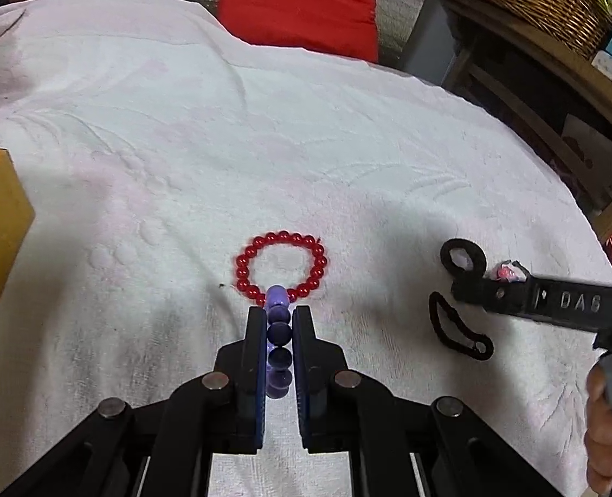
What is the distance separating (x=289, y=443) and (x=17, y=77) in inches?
22.03

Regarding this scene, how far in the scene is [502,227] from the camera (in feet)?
1.077

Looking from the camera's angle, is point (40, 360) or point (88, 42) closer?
point (40, 360)

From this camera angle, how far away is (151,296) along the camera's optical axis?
187 millimetres

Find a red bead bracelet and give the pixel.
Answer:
[281, 263]

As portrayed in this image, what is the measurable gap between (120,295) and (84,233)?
5.8 cm

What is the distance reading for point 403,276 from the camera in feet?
0.813

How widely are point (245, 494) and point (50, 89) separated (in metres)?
0.514

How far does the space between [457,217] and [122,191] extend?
0.304 m

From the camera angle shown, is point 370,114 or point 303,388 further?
point 370,114

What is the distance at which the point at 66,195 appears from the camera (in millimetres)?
205

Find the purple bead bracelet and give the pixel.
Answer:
[277, 349]

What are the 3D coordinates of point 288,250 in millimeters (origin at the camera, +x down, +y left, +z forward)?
(2, 13, 238)

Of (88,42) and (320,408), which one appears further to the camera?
(88,42)

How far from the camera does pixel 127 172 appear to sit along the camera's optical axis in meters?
0.233

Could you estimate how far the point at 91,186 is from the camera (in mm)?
217

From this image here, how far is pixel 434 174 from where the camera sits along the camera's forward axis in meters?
0.349

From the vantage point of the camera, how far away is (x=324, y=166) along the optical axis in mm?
302

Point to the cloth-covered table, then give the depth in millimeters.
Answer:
(275,130), 326 millimeters

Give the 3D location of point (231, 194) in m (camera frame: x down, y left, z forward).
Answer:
(-0.042, 0.057, 0.252)
